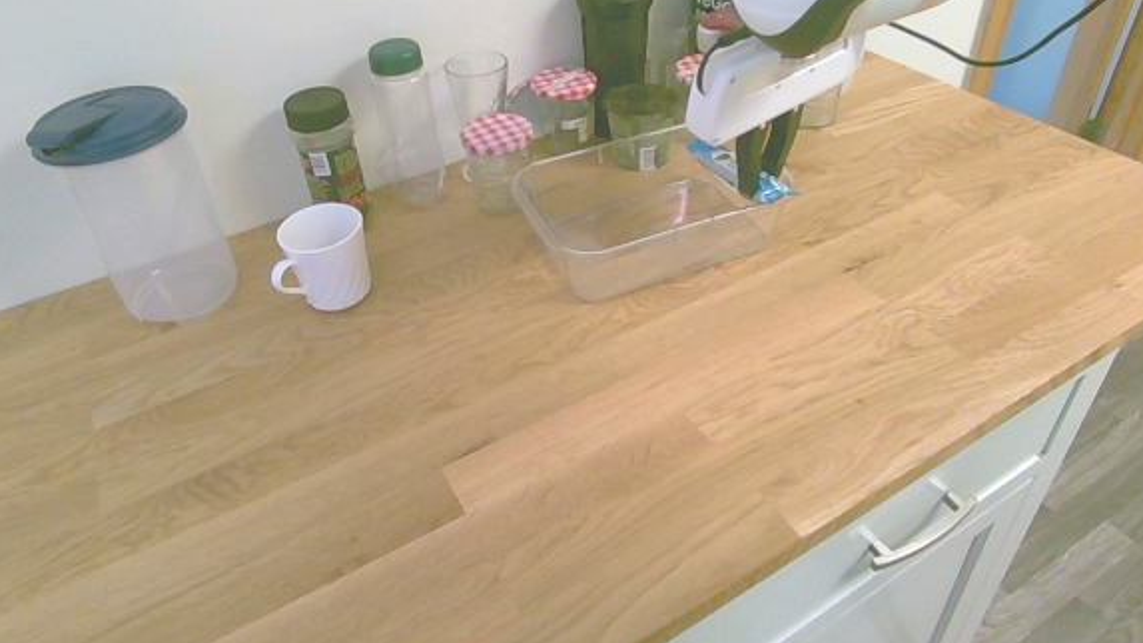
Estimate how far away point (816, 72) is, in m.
0.708
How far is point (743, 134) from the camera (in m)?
0.736
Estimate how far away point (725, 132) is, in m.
0.673
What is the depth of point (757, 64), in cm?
64.7
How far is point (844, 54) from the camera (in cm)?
72.0
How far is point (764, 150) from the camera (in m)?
0.742
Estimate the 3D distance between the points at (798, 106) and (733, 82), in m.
0.126
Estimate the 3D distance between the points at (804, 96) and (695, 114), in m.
0.122
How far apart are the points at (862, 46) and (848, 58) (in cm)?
1.6
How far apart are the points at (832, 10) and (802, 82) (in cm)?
23.1
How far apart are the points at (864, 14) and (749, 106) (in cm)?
17.7
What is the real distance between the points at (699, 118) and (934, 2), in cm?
19.8
